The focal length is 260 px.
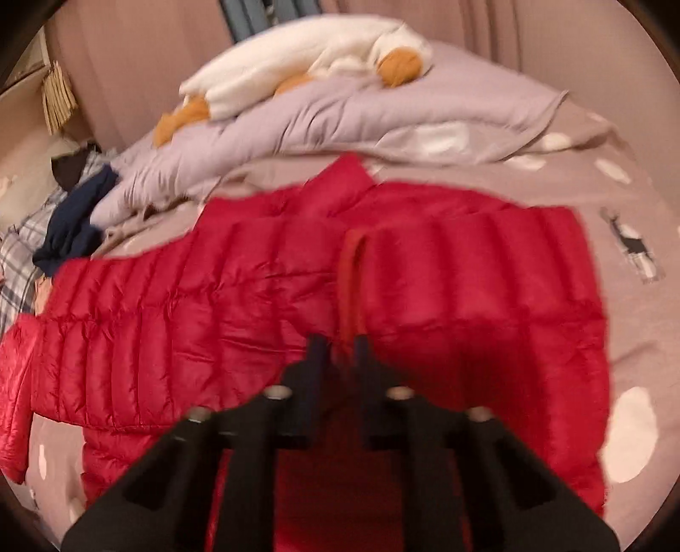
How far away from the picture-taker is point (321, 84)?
0.331 metres

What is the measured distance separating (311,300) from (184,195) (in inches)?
13.23

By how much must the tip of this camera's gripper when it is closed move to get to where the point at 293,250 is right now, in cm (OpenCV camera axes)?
(-2.6, -5.1, 0.6)

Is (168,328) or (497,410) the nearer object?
(497,410)

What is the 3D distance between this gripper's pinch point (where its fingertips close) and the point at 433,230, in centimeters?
8.3

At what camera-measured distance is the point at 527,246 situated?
11.8cm

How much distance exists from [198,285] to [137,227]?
0.369 metres

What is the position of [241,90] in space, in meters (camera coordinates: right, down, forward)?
(-0.201, -0.379, 0.399)

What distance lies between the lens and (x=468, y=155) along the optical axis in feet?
0.842

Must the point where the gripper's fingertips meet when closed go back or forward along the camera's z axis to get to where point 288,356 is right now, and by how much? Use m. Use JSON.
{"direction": "back", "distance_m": 0.021}

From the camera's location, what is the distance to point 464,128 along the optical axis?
27.2cm

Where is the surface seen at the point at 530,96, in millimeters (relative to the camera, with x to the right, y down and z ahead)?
(322, -309, 272)

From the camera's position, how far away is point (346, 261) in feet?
0.424

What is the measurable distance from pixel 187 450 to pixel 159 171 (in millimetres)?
456

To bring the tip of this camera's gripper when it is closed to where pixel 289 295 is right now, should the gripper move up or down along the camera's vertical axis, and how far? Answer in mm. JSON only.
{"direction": "up", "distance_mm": 28}

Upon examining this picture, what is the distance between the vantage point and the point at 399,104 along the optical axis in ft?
0.959

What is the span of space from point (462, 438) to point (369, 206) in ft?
0.571

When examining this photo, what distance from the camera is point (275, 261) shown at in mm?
131

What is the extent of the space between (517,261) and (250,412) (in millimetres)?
138

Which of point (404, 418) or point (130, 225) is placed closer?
point (404, 418)

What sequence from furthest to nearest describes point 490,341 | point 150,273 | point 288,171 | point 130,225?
point 130,225, point 288,171, point 150,273, point 490,341

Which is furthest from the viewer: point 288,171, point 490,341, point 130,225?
point 130,225

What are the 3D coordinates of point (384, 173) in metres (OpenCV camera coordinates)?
(0.047, -0.112, 0.263)

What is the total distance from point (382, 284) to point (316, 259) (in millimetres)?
35

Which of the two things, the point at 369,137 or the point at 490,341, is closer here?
the point at 490,341

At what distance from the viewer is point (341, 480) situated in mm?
80

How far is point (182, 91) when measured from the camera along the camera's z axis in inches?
15.65
